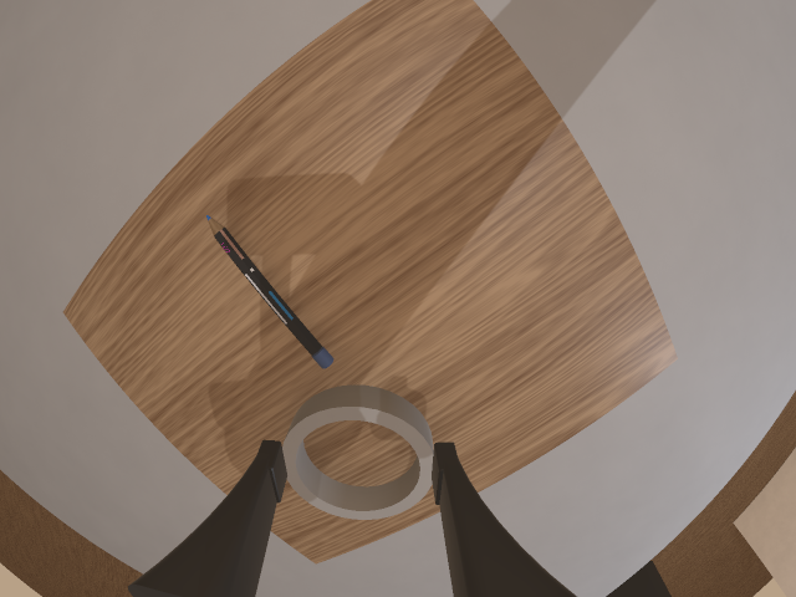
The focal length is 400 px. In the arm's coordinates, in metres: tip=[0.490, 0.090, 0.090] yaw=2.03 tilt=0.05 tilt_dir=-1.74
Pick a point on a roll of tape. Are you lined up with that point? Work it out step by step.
Roll of tape: pixel (365, 409)
Spot straight below the gripper: (370, 369)
Error right in the image ~ -0.002 m
Error up in the image ~ -0.013 m
Image right, in the arm's axes = (cos(yaw), sin(yaw)) = (cos(2.03), sin(2.03)) = (-0.443, 0.896)
Image up, in the arm's axes = (-sin(yaw), cos(yaw)) = (-0.896, -0.443)
Move = error right * image right + error up * image up = -0.002 * (-0.443, 0.896) + (-0.013) * (-0.896, -0.443) = (0.013, 0.004) m
New position = tip + move = (0.490, 0.090) + (0.013, 0.004) = (0.503, 0.094) m
Distance to move = sqrt(0.013**2 + 0.004**2) = 0.014 m
Lined up (within 0.02 m)? 0.014 < 0.02, so yes
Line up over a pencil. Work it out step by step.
Pencil: pixel (270, 294)
Spot straight below the gripper: (370, 369)
Error right in the image ~ -0.053 m
Error up in the image ~ 0.049 m
Image right, in the arm's axes = (cos(yaw), sin(yaw)) = (cos(2.03), sin(2.03)) = (-0.443, 0.896)
Image up, in the arm's axes = (-sin(yaw), cos(yaw)) = (-0.896, -0.443)
Move = error right * image right + error up * image up = -0.053 * (-0.443, 0.896) + 0.049 * (-0.896, -0.443) = (-0.020, -0.069) m
New position = tip + move = (0.490, 0.090) + (-0.020, -0.069) = (0.470, 0.021) m
Distance to move = sqrt((-0.020)**2 + (-0.069)**2) = 0.072 m
Lined up to begin with (within 0.02 m)? 0.072 >= 0.02, so no
